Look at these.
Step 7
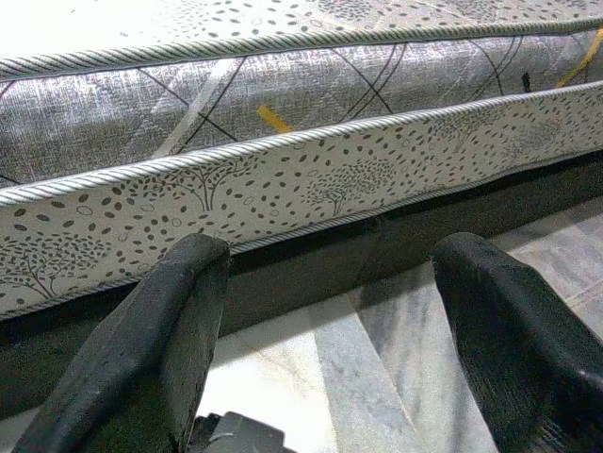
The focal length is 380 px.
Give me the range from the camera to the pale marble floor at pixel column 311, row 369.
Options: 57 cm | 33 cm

57 cm

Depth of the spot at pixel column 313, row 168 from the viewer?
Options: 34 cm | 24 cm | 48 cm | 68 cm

34 cm

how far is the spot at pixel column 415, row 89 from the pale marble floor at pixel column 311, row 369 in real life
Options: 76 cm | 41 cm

41 cm

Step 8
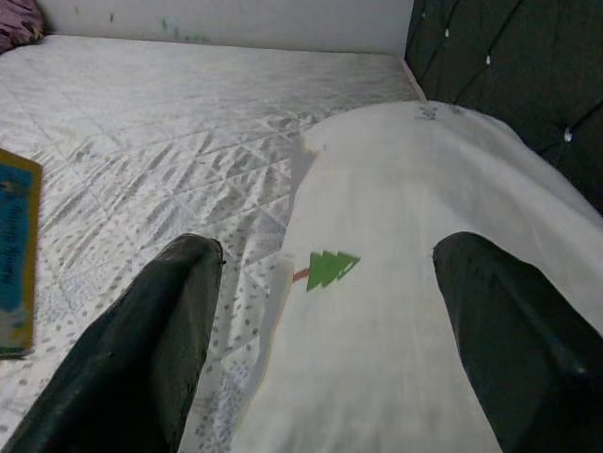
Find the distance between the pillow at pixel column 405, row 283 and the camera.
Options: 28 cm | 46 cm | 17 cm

28 cm

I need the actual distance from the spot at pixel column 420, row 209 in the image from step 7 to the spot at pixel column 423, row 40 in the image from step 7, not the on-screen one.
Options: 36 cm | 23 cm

23 cm

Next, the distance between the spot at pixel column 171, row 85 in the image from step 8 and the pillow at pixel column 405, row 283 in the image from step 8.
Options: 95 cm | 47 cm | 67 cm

95 cm

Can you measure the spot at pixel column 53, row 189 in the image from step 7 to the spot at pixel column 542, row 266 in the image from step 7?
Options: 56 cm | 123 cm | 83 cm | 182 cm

83 cm

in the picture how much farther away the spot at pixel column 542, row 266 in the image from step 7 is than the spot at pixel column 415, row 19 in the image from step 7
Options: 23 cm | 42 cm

42 cm

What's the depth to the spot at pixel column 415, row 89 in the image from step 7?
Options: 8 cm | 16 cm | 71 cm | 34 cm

34 cm

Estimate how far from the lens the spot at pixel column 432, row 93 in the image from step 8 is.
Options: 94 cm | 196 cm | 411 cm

94 cm

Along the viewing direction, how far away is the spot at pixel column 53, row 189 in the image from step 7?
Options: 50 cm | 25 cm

25 cm

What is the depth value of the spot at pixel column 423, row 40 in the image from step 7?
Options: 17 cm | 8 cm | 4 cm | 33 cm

33 cm

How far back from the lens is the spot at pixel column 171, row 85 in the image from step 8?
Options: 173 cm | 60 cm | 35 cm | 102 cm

102 cm

